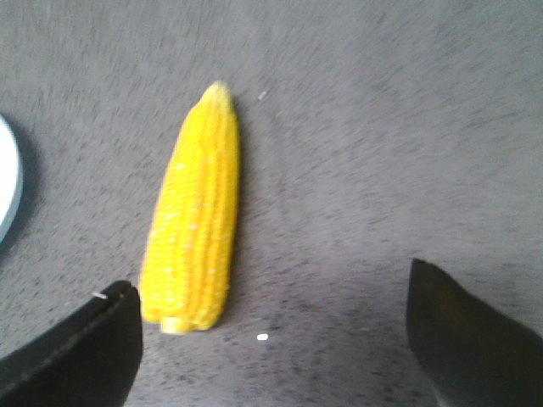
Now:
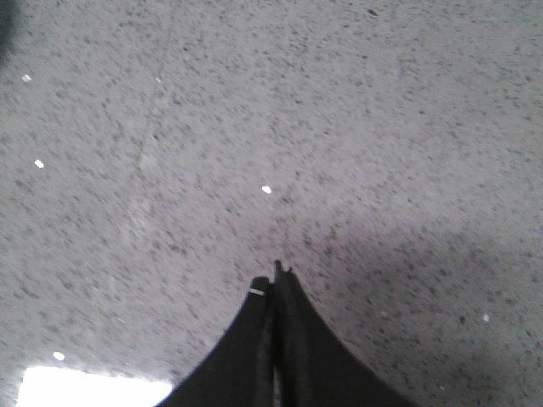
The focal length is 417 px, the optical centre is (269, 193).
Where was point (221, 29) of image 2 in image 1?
hidden
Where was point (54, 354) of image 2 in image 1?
out of view
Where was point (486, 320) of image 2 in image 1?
out of view
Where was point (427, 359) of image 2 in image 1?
out of view
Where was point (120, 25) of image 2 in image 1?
[130, 176]
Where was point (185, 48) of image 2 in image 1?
hidden
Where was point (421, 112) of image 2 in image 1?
[384, 240]
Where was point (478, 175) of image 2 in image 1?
hidden
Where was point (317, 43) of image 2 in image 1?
[293, 182]
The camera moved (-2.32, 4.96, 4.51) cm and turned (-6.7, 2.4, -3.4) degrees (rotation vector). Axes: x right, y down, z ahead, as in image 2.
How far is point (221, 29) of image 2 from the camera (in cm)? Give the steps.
Match in image 1: hidden, so can't triangulate
Depth: about 26.5 cm
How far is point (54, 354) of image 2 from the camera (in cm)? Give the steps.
Match in image 1: out of view, so can't triangulate
Depth: about 20.1 cm
